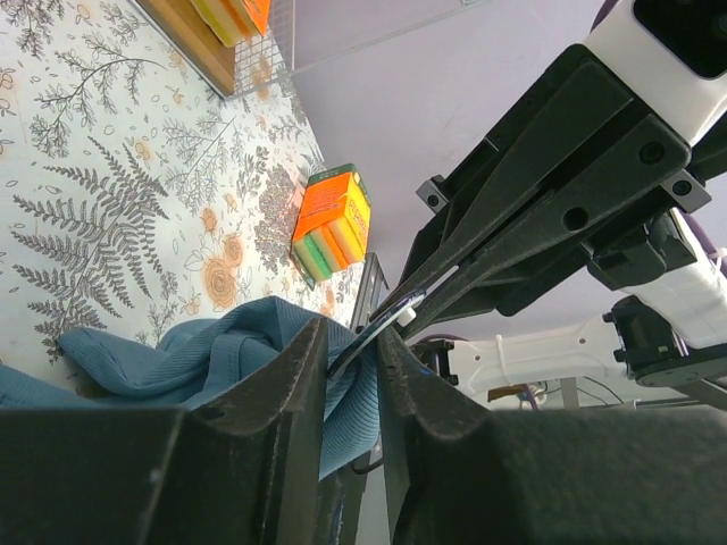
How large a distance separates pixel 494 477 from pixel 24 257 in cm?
27.2

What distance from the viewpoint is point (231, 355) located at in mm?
211

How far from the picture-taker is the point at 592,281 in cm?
75.1

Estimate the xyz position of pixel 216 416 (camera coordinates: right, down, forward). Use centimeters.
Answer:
(-2.2, 2.3, 7.2)

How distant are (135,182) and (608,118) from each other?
0.29 meters

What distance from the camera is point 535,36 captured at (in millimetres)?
593

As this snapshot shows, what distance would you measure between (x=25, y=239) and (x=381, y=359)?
22.3 cm

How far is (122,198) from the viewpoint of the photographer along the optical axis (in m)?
0.30

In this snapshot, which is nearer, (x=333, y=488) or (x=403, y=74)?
(x=333, y=488)

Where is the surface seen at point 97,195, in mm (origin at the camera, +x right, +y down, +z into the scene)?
(-164, -52, 282)

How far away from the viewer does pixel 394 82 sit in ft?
2.14

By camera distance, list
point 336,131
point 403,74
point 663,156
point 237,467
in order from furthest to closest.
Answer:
1. point 336,131
2. point 403,74
3. point 663,156
4. point 237,467

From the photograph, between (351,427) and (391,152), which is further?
(391,152)

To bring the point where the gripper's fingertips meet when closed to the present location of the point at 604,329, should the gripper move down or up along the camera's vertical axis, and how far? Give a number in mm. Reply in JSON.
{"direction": "down", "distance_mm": 41}

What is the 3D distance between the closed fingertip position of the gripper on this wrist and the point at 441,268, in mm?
40

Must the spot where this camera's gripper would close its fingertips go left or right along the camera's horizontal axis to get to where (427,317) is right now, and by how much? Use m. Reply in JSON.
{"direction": "right", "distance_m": 0.027}

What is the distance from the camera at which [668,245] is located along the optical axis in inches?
11.21

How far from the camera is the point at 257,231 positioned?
0.46m

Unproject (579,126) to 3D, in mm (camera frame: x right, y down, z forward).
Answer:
(81, -54, 159)

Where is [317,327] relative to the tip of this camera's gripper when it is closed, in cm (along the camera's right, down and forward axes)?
(-1.0, -0.3, -1.6)

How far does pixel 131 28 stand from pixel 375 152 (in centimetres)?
43.5

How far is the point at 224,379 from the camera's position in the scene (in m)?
0.21

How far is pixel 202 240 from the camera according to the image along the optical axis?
1.236 feet

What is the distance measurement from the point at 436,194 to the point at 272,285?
28.5cm

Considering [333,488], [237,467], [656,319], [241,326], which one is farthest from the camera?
[333,488]

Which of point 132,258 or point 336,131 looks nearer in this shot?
point 132,258

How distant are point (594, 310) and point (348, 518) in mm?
551
